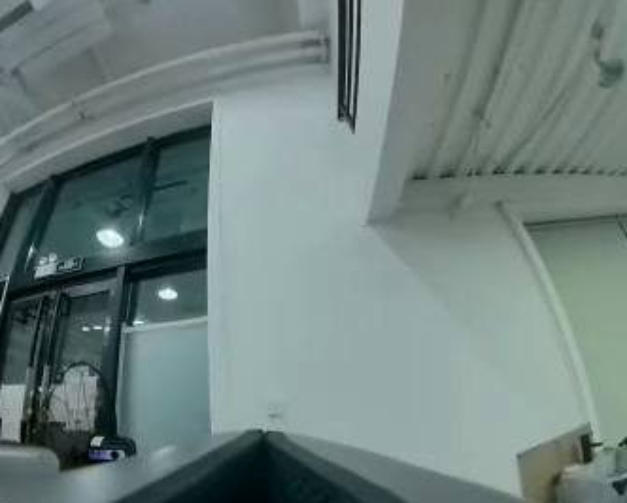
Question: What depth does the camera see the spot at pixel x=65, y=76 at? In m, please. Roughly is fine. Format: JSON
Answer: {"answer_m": 2.7}

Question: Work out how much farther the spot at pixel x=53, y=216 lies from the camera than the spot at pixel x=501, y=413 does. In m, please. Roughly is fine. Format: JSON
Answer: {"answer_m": 1.5}

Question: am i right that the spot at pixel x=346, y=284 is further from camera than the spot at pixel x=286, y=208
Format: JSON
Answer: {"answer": false}

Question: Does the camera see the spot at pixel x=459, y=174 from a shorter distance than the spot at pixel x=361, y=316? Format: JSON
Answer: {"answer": false}

